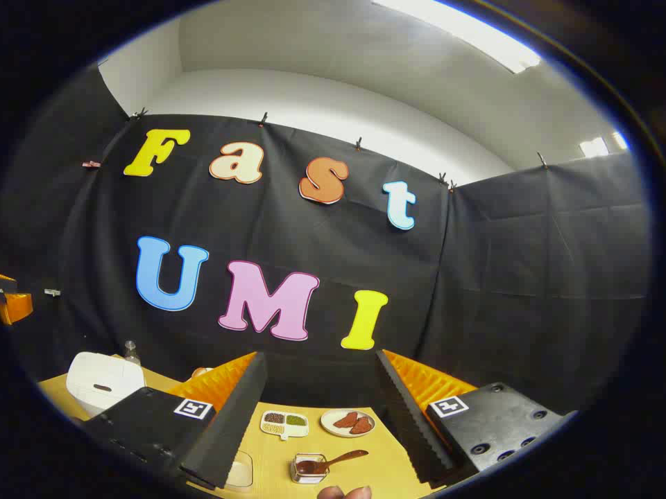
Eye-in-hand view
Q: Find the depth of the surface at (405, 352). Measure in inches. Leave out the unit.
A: 38.3
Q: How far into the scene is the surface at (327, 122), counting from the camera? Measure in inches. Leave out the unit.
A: 44.5
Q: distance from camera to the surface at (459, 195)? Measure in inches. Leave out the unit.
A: 47.9
